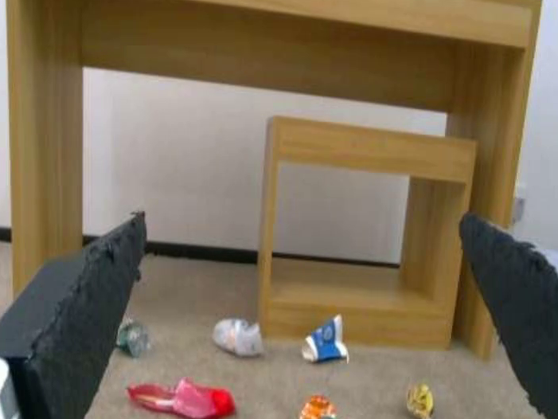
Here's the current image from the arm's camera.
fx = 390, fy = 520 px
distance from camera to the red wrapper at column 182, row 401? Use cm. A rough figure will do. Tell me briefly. About 75 centimetres from the camera.
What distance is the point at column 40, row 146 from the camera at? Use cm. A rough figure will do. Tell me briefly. Approximately 105 centimetres.
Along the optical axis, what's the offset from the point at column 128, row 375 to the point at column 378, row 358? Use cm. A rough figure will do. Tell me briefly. 20 centimetres farther.
